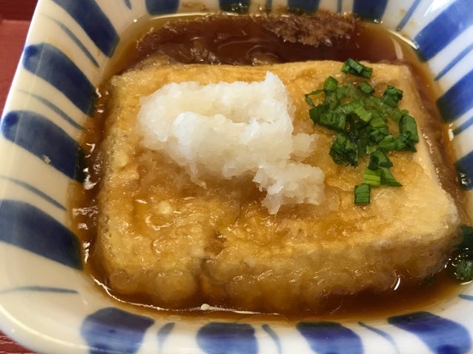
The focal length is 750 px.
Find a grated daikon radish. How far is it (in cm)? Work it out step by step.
Location: (233, 136)
Endpoints: (141, 99), (322, 173)
Apparent size = √((322 − 141)² + (173 − 99)²) = 196 px
Actual size ≈ 4.9 cm
Depth = focal length × actual size / apparent size = 750 × 4.9 / 196 = 18.8 cm
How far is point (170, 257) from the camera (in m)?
0.18
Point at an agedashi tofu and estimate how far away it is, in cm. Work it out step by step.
Location: (254, 191)
Endpoints: (106, 170), (459, 224)
Apparent size = √((459 − 106)² + (224 − 170)²) = 357 px
Actual size ≈ 9.0 cm
Depth = focal length × actual size / apparent size = 750 × 9.0 / 357 = 18.9 cm
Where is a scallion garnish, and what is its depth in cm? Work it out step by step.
Location: (363, 125)
Endpoints: (342, 66), (390, 186)
Apparent size = √((390 − 342)² + (186 − 66)²) = 129 px
Actual size ≈ 3.5 cm
Depth = focal length × actual size / apparent size = 750 × 3.5 / 129 = 20.3 cm
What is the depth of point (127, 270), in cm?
18.2
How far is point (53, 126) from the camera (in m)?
0.19
